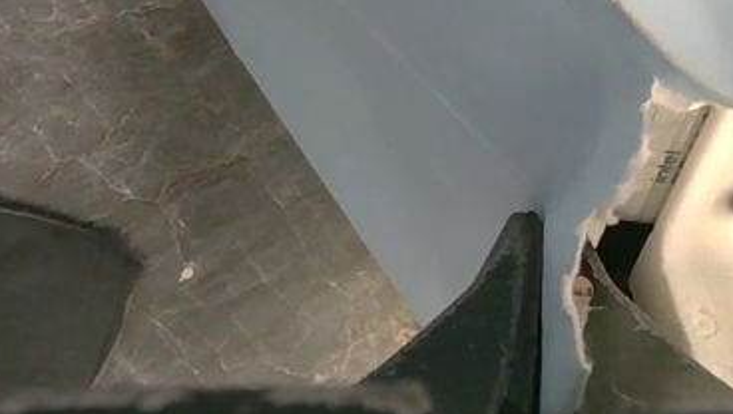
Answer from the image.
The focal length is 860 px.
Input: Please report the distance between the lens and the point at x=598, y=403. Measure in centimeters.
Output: 7.2 cm.
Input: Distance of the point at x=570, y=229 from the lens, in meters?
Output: 0.116 m.
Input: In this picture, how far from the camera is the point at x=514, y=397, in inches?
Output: 3.0 in.
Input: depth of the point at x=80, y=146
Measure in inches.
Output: 11.4 in.
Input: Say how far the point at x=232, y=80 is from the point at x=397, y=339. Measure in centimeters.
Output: 10.9 cm.
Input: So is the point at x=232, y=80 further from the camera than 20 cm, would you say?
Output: Yep.
